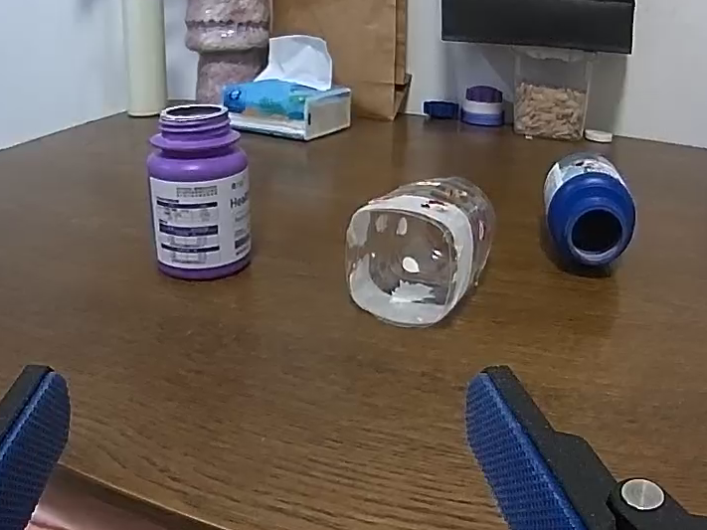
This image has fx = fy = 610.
To correct an aim that landed on the blue jar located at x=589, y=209 when the purple bottle located at x=197, y=164 was the target, which way in the image should it move, left or right?
a) left
b) right
a

In this frame rotated by 180 degrees, is the purple bottle located at x=197, y=164 to the right or left of the blue jar?
a) left
b) right
b

